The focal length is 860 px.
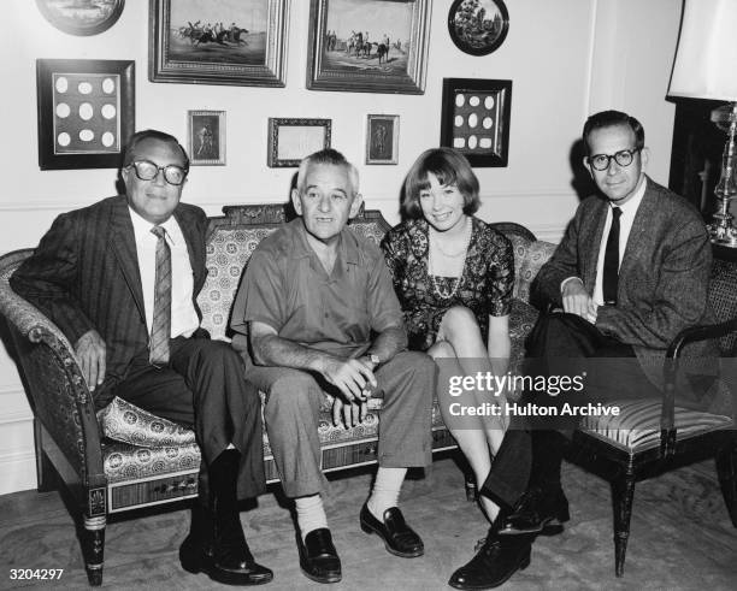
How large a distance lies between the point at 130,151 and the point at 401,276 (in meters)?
1.20

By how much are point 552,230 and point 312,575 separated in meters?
2.72

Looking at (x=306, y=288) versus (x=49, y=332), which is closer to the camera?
(x=49, y=332)

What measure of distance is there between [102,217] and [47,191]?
0.55 meters

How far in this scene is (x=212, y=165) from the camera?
3898 millimetres

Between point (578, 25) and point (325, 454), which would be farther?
point (578, 25)

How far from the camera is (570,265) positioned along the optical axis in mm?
3848

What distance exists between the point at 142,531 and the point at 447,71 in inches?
105

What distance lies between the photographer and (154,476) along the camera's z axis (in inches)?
118

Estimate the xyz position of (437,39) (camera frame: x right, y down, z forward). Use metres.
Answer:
(0.35, -1.30, 4.35)

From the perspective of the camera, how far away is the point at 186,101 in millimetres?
3766

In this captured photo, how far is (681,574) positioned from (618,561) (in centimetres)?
24

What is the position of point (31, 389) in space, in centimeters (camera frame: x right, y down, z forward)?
(-130, 36, 333)

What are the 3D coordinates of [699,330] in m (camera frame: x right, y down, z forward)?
(1.21, 0.13, 3.15)

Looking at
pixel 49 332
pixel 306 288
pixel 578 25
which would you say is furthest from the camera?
pixel 578 25

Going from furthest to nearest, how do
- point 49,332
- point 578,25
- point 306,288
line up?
point 578,25, point 306,288, point 49,332

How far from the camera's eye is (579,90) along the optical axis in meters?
4.88

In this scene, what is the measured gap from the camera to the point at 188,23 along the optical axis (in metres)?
3.67

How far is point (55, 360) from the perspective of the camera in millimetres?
2789

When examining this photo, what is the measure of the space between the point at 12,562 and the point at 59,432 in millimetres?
489

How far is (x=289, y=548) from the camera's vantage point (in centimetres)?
322

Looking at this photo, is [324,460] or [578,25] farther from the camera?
[578,25]

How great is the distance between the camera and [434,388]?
10.8ft
